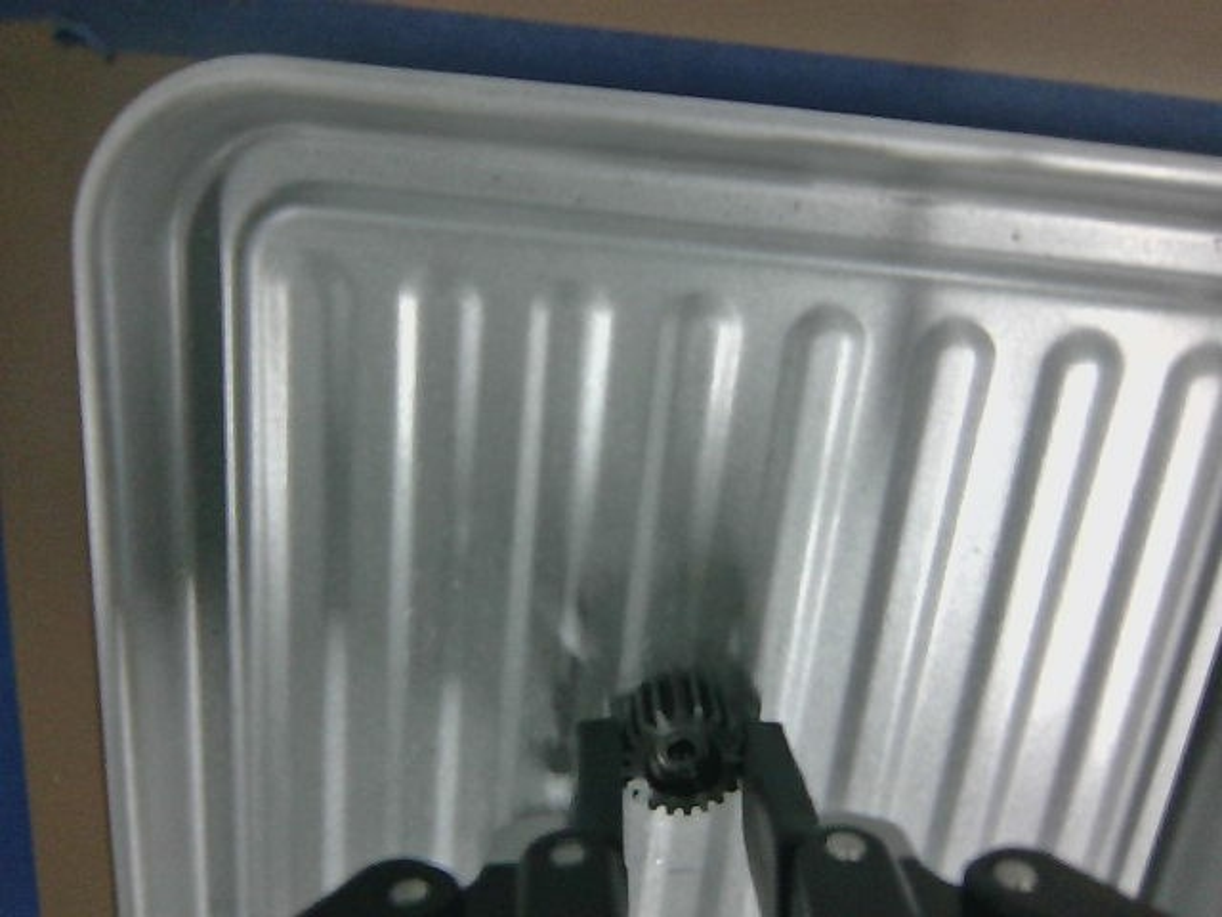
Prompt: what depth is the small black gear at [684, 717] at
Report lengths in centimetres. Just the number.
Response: 14.7

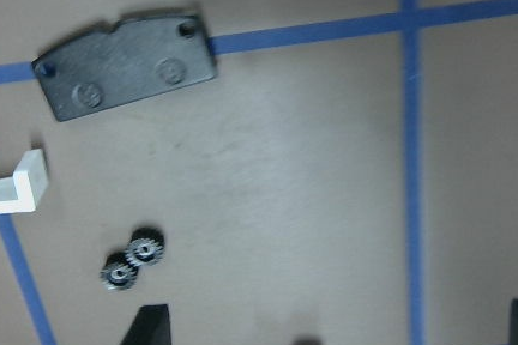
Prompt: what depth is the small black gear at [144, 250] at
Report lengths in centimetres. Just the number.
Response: 33.2

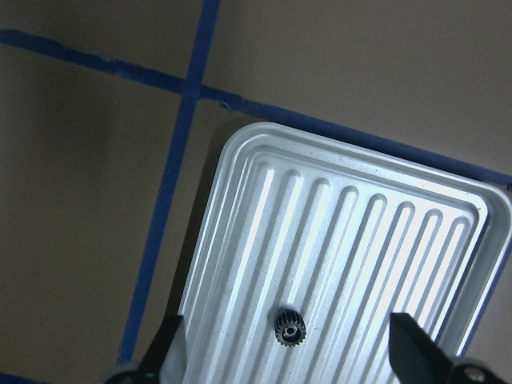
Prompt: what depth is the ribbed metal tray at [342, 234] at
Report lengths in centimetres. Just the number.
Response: 25.4

